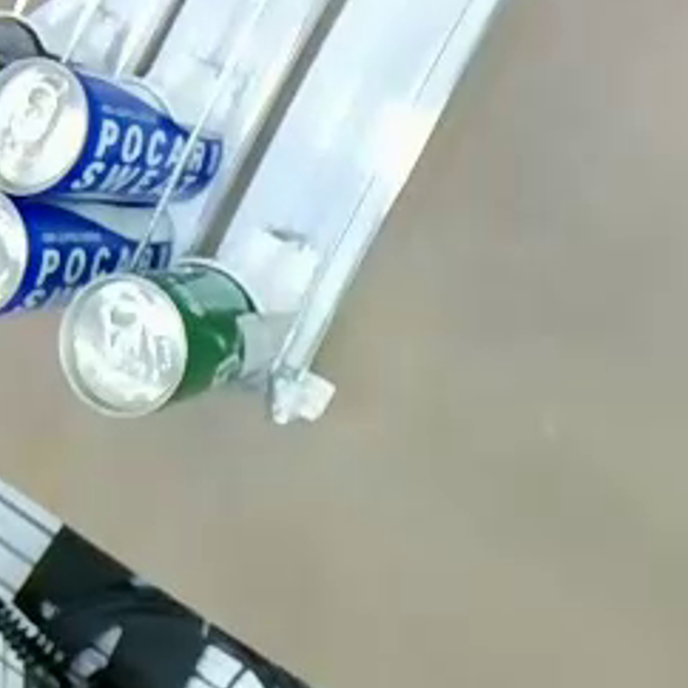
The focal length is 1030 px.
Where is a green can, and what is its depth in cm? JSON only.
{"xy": [149, 342], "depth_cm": 35.3}
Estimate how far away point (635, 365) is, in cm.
46.9
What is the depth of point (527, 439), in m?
0.49
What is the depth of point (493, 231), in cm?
46.5
